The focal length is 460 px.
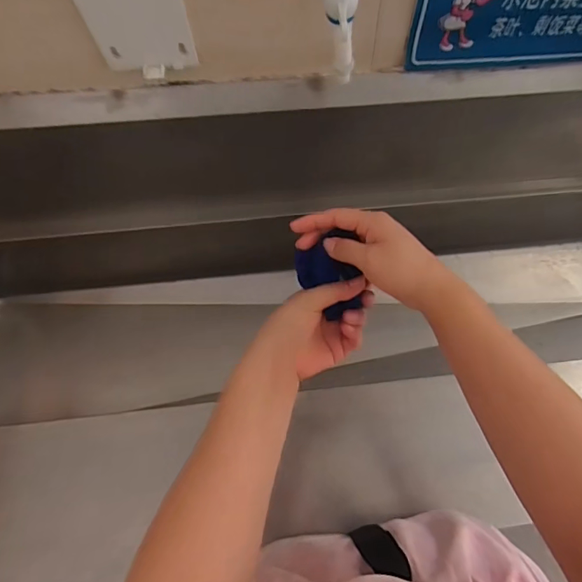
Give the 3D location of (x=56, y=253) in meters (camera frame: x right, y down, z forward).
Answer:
(-0.511, -0.089, 1.063)

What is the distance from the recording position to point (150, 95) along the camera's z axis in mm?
617

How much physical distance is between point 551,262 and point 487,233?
0.756 ft

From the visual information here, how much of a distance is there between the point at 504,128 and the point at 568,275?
0.42 metres

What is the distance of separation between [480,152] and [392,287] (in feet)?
1.69

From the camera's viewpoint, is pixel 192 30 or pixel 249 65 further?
pixel 249 65

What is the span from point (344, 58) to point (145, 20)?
0.791 ft

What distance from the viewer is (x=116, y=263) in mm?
1145

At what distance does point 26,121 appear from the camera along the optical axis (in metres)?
0.66

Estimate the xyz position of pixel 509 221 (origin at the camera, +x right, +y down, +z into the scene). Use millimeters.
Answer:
(575, -185, 1145)

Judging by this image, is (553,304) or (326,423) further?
(553,304)

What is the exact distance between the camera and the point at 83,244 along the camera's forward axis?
108.8cm

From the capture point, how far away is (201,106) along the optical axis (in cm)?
64.6

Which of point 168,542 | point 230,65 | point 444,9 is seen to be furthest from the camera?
point 230,65

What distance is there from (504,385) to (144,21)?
0.53 m

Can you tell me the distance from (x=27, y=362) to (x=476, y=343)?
36.05 inches

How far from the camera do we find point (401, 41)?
558 mm

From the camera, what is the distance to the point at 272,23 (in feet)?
1.71

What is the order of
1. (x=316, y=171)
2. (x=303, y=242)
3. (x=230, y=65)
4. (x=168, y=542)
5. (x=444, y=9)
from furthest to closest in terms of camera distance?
(x=316, y=171) → (x=230, y=65) → (x=444, y=9) → (x=303, y=242) → (x=168, y=542)

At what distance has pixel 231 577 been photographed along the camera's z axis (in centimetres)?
34.9

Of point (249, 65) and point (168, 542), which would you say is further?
point (249, 65)

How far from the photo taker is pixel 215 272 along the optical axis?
1225 mm

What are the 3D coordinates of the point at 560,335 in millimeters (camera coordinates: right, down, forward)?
(570, 92, 934)
